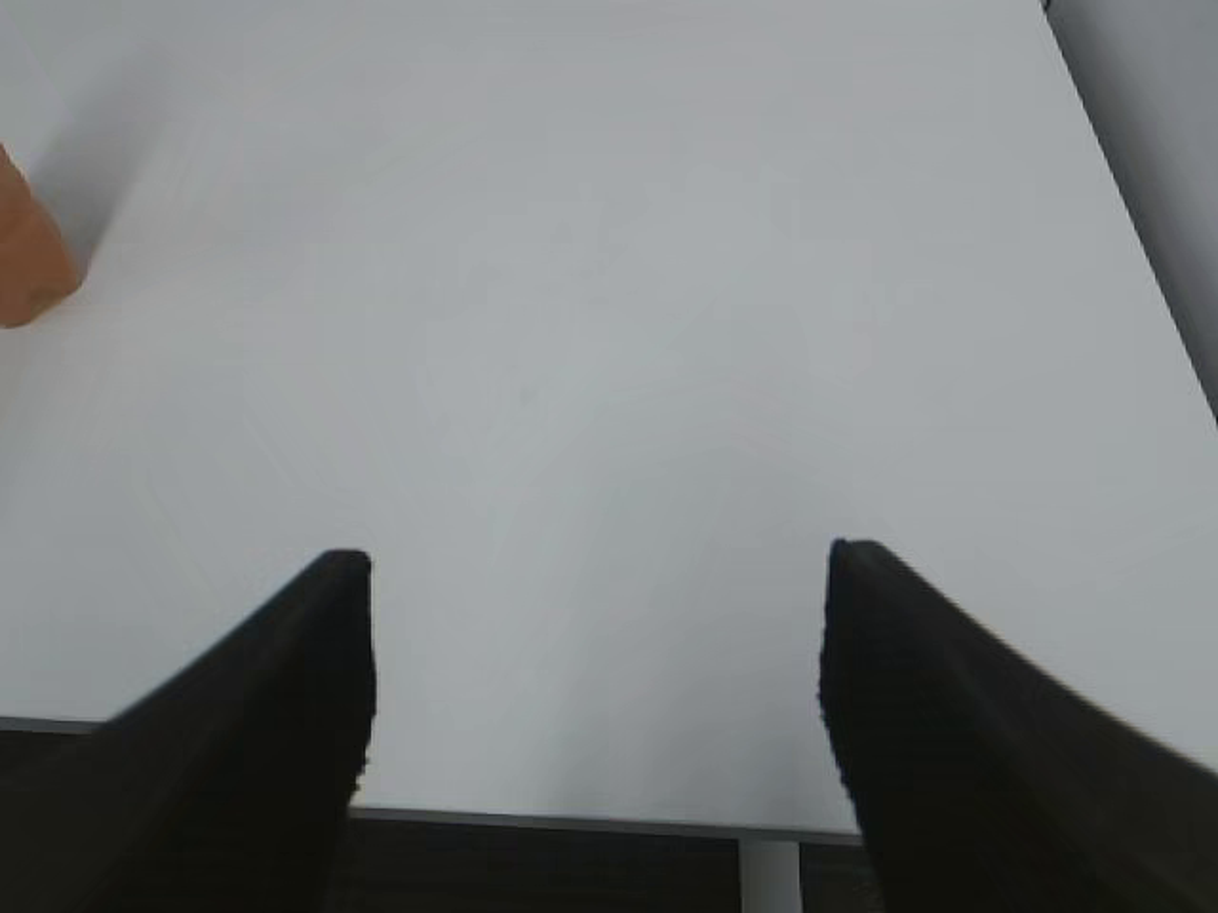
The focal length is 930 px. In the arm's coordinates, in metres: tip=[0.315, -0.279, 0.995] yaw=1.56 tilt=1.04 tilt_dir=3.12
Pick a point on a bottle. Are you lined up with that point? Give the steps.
Bottle: at (31, 257)
Spot straight below the gripper: (590, 900)
Gap right in the picture ≈ -0.232 m
Gap up in the picture ≈ 0.240 m
Picture right, in the arm's axes = (cos(yaw), sin(yaw)) = (cos(1.56), sin(1.56)) = (0.011, 1.000)
Picture up, in the arm's axes = (-sin(yaw), cos(yaw)) = (-1.000, 0.011)
Move = gap right × picture right + gap up × picture up = -0.232 × (0.011, 1.000) + 0.240 × (-1.000, 0.011) = (-0.243, -0.229) m
New position = tip + move = (0.315, -0.279) + (-0.243, -0.229) = (0.072, -0.508) m
Length of the move = √((-0.243)² + (-0.229)²) = 0.334 m
Lined up (within 0.02 m)? 0.334 ≥ 0.02, so no
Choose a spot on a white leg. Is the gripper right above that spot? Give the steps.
White leg: at (769, 874)
Spot straight below the gripper: (590, 900)
Gap right in the picture ≈ 0.067 m
Gap up in the picture ≈ 0.012 m
Picture right, in the arm's axes = (cos(yaw), sin(yaw)) = (cos(1.56), sin(1.56)) = (0.011, 1.000)
Picture up, in the arm's axes = (-sin(yaw), cos(yaw)) = (-1.000, 0.011)
Move = gap right × picture right + gap up × picture up = 0.067 × (0.011, 1.000) + 0.012 × (-1.000, 0.011) = (-0.011, 0.067) m
New position = tip + move = (0.315, -0.279) + (-0.011, 0.067) = (0.304, -0.212) m
Length of the move = √((-0.011)² + 0.067²) = 0.068 m
Lined up (within 0.02 m)? 0.068 ≥ 0.02, so no
